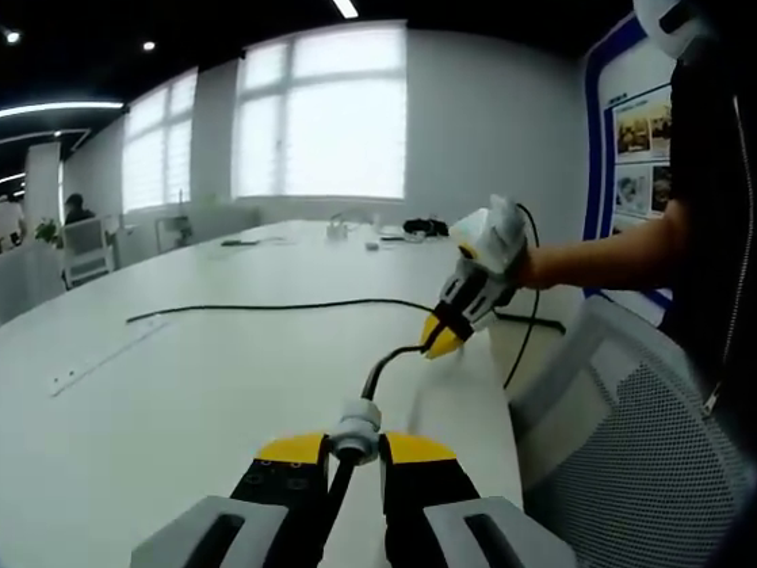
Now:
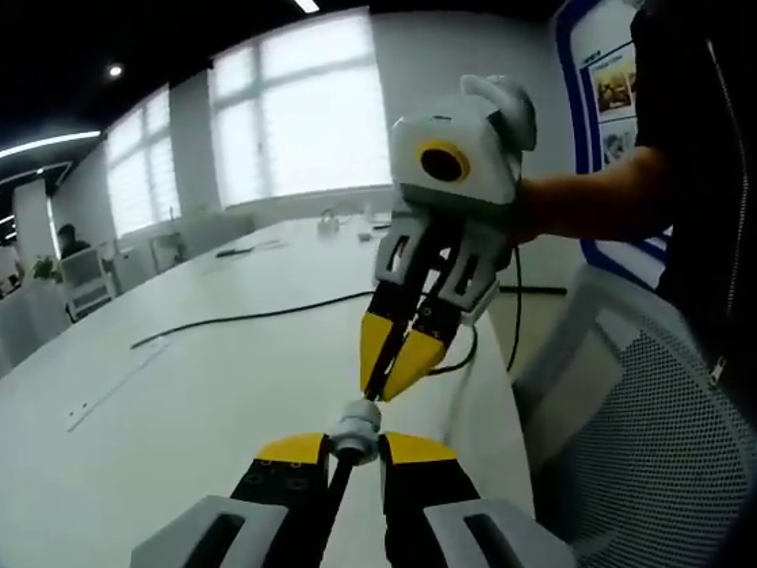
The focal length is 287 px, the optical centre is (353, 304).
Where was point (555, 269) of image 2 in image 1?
[553, 303]
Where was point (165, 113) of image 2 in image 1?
[190, 96]
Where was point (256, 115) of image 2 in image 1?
[280, 112]
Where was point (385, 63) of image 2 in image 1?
[414, 78]
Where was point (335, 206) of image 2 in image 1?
[344, 212]
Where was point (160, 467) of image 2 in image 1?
[142, 445]
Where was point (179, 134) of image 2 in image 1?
[201, 119]
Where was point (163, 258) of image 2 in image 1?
[165, 239]
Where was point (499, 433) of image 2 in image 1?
[491, 451]
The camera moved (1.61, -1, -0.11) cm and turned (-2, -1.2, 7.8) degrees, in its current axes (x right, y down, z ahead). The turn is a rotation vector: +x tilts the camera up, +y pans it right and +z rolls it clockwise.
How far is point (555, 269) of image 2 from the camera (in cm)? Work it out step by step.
Same point in image 1: (553, 303)
Lens distortion: too large to triangulate
Depth by eye ≈ 203.1 cm
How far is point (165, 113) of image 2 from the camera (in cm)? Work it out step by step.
Same point in image 1: (190, 96)
Lens distortion: too large to triangulate
Depth by eye ≈ 233.5 cm
